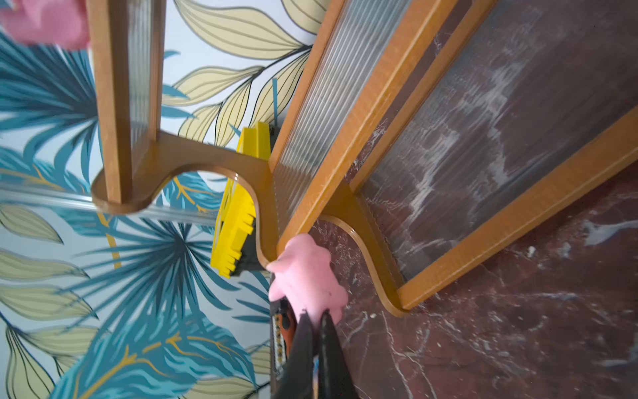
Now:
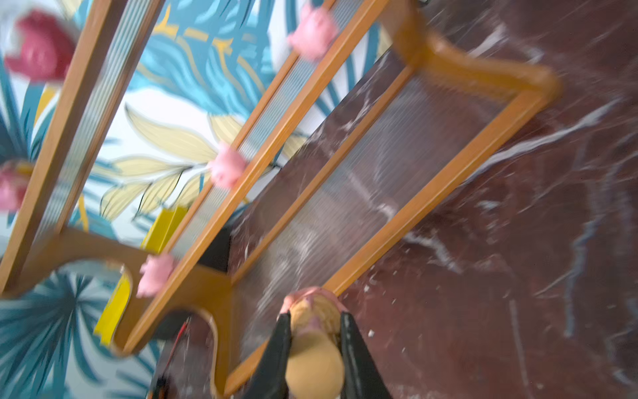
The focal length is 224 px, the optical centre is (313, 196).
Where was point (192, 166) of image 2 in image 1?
[263, 69]
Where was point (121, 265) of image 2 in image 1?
[234, 174]
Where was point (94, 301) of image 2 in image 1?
[199, 244]
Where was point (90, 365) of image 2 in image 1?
[214, 295]
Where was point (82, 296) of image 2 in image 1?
[188, 240]
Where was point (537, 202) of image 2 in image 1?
out of view
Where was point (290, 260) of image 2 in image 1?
[459, 129]
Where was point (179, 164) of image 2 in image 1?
[247, 71]
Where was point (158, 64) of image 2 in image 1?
out of view
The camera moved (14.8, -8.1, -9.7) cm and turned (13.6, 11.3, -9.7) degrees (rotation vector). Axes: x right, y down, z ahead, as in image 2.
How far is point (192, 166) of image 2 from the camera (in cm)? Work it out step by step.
Match in image 1: (263, 69)
Lens distortion: small, but non-square pixels can throw off triangulation
Estimated depth ≈ 57.6 cm
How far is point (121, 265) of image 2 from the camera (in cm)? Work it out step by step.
Match in image 1: (234, 174)
Lens distortion: small
Without the rotation = (234, 174) rotated by (-13.6, -11.3, 9.7) degrees = (181, 210)
Shift in x = 181 − 121 = 60 px
Pixels from centre = 181 − 313 = -132 px
Depth = (focal length × move right − pixels from centre × move ahead) ÷ shift = (224 × 14.8 − (-132) × (-9.7)) ÷ 60 = (3315.2 − 1280.4) ÷ 60 = 2034.8 ÷ 60 = 33.9 cm
